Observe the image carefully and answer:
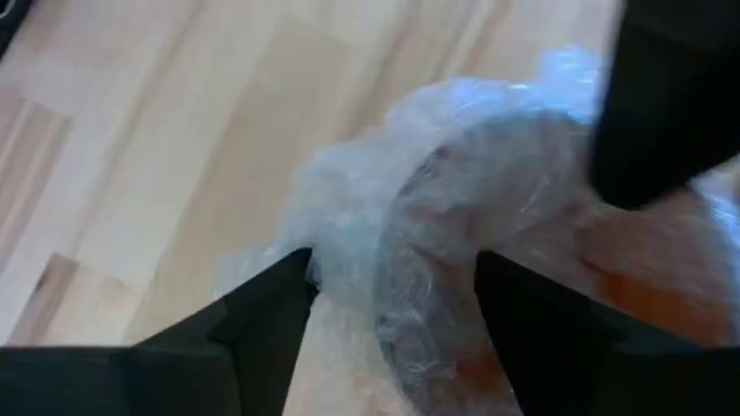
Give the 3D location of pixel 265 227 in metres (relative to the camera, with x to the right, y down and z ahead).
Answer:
(-0.048, 0.009, 0.173)

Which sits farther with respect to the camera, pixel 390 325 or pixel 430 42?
pixel 430 42

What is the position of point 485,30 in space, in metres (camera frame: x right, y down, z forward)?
(0.053, -0.081, 0.170)

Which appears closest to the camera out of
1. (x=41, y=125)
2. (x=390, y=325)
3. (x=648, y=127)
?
(x=648, y=127)

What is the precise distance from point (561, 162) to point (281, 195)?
118 mm

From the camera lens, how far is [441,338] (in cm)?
9.9

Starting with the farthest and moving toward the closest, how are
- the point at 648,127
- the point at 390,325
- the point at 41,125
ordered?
the point at 41,125
the point at 390,325
the point at 648,127

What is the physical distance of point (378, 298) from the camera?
0.092 metres

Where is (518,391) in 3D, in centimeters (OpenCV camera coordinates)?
(3.4, 4.1, 8.4)

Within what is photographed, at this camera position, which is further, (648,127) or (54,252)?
(54,252)

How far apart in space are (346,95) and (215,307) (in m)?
0.123

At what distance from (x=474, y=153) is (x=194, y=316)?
7.2cm

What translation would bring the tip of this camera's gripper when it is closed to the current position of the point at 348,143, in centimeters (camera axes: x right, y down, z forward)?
(-2.0, -4.8, 6.0)

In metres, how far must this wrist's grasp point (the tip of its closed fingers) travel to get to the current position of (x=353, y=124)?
0.086

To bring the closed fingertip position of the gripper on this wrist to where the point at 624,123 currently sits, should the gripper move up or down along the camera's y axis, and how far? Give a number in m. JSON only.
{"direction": "up", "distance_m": 0.034}

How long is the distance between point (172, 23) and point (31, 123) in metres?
0.076

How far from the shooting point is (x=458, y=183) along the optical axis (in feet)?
0.315

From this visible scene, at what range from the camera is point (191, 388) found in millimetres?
46

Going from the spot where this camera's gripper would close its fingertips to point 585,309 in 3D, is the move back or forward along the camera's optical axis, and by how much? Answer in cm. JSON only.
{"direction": "back", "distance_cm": 3.9}

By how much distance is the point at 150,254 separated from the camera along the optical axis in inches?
6.75

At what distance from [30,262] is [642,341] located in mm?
226

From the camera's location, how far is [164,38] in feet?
0.536

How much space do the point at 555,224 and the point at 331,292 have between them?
6.5 cm

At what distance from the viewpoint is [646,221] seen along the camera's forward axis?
0.323 ft

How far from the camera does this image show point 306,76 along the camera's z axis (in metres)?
0.168

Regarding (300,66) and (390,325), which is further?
(300,66)

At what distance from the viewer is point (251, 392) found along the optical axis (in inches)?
2.53
